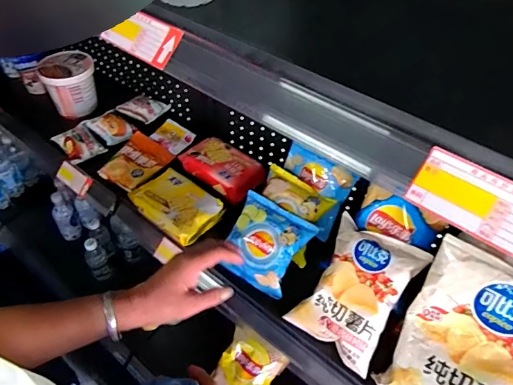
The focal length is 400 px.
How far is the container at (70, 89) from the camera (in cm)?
88.2
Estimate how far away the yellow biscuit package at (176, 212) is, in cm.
68.2
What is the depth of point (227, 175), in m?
0.726
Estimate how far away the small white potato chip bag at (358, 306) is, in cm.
54.9
